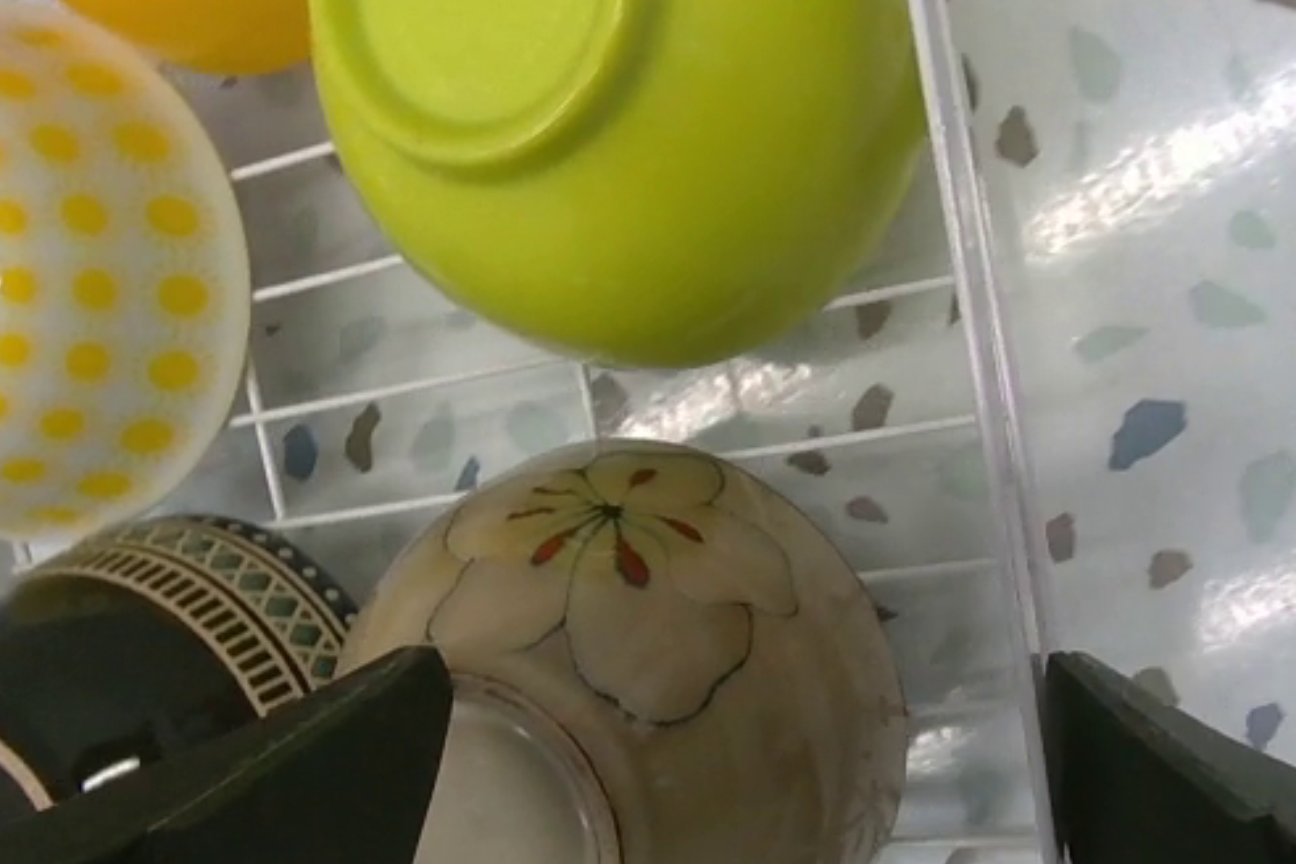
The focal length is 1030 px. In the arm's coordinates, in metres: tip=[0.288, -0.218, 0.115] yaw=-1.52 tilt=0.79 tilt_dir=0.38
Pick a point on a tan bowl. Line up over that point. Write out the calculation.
Tan bowl: at (673, 759)
Spot straight below the gripper: (766, 656)
Offset right in the image ~ -0.009 m
Offset up in the image ~ -0.012 m
Image right, in the arm's axes = (cos(yaw), sin(yaw)) = (cos(-1.52), sin(-1.52)) = (0.051, -0.999)
Image up, in the arm's axes = (-sin(yaw), cos(yaw)) = (0.999, 0.051)
Move = offset right * image right + offset up * image up = -0.009 * (0.051, -0.999) + (-0.012) * (0.999, 0.051) = (-0.012, 0.008) m
Target = tip + move = (0.288, -0.218) + (-0.012, 0.008) = (0.276, -0.210) m
Length of the move = sqrt((-0.012)**2 + 0.008**2) = 0.014 m
Lined up before moving (within 0.02 m)? 0.014 < 0.02, so yes
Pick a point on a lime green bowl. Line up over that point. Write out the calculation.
Lime green bowl: at (620, 98)
Spot straight below the gripper: (766, 656)
Offset right in the image ~ -0.017 m
Offset up in the image ~ 0.081 m
Image right, in the arm's axes = (cos(yaw), sin(yaw)) = (cos(-1.52), sin(-1.52)) = (0.051, -0.999)
Image up, in the arm's axes = (-sin(yaw), cos(yaw)) = (0.999, 0.051)
Move = offset right * image right + offset up * image up = -0.017 * (0.051, -0.999) + 0.081 * (0.999, 0.051) = (0.080, 0.021) m
Target = tip + move = (0.288, -0.218) + (0.080, 0.021) = (0.368, -0.197) m
Length of the move = sqrt(0.080**2 + 0.021**2) = 0.083 m
Lined up before moving (within 0.02 m)? 0.083 >= 0.02, so no
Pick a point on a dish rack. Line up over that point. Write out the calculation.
Dish rack: at (380, 404)
Spot straight below the gripper: (766, 656)
Offset right in the image ~ -0.140 m
Offset up in the image ~ 0.037 m
Image right, in the arm's axes = (cos(yaw), sin(yaw)) = (cos(-1.52), sin(-1.52)) = (0.051, -0.999)
Image up, in the arm's axes = (-sin(yaw), cos(yaw)) = (0.999, 0.051)
Move = offset right * image right + offset up * image up = -0.140 * (0.051, -0.999) + 0.037 * (0.999, 0.051) = (0.030, 0.142) m
Target = tip + move = (0.288, -0.218) + (0.030, 0.142) = (0.318, -0.076) m
Length of the move = sqrt(0.030**2 + 0.142**2) = 0.145 m
Lined up before moving (within 0.02 m)? 0.145 >= 0.02, so no
